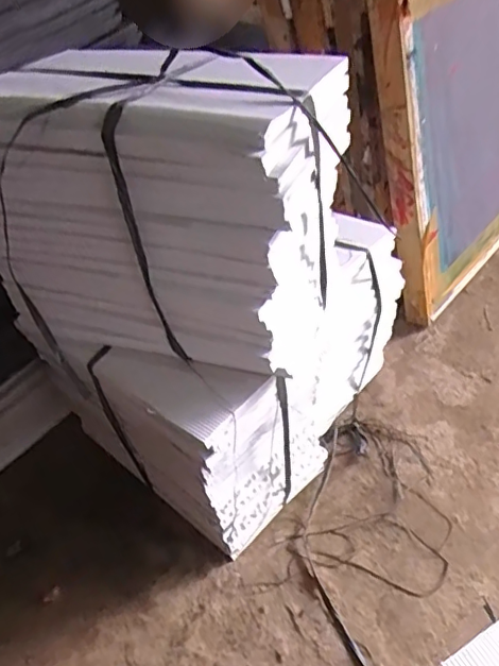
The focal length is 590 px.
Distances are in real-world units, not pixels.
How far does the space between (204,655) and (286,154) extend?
476 mm

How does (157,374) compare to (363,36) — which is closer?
(157,374)

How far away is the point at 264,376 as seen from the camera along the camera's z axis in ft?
1.727

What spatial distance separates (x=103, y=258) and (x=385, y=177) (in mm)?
441

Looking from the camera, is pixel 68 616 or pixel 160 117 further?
pixel 68 616

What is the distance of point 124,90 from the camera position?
0.462 meters

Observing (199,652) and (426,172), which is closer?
(199,652)

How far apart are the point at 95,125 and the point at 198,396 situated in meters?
0.232

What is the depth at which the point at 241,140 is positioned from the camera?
1.319ft

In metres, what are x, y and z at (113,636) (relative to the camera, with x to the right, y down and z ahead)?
(-0.138, 0.308, 0.602)

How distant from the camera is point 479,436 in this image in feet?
2.348

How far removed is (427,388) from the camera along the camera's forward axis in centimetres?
78.9

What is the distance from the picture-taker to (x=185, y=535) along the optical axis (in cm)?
67.2

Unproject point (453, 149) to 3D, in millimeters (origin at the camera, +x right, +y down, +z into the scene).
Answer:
(289, -259, 823)

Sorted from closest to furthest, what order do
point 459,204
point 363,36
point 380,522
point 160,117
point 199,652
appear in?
point 160,117 < point 199,652 < point 380,522 < point 363,36 < point 459,204

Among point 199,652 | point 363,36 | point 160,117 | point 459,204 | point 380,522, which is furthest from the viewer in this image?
point 459,204

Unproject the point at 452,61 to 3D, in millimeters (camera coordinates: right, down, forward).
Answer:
(263, -350, 755)

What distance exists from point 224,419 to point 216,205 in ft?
0.588

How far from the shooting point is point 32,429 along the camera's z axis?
79.3 centimetres

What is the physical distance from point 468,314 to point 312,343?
0.401 meters

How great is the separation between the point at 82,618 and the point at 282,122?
0.526m

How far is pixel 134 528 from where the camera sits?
689 millimetres

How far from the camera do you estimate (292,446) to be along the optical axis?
639 mm
